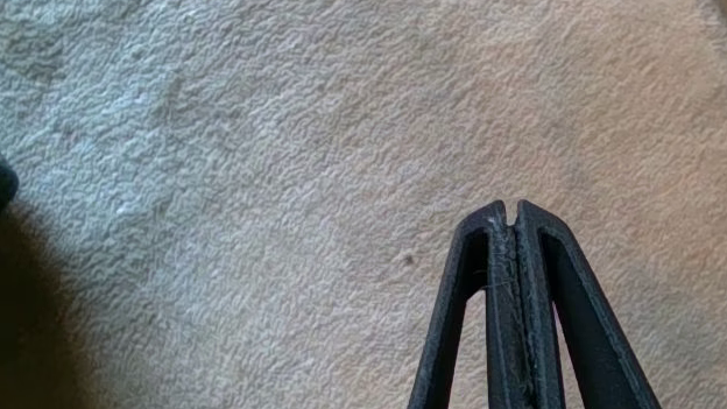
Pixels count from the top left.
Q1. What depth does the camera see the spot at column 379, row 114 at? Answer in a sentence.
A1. The spot at column 379, row 114 sits 635 millimetres from the camera.

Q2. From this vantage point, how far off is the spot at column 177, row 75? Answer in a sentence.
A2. Judging by eye, the spot at column 177, row 75 is 653 millimetres from the camera.

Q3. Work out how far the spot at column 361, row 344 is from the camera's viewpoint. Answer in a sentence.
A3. The photo places the spot at column 361, row 344 at a depth of 623 millimetres.

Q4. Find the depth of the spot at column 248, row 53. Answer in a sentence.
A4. The photo places the spot at column 248, row 53 at a depth of 649 millimetres.

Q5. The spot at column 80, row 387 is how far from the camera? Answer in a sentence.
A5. The spot at column 80, row 387 sits 641 millimetres from the camera.

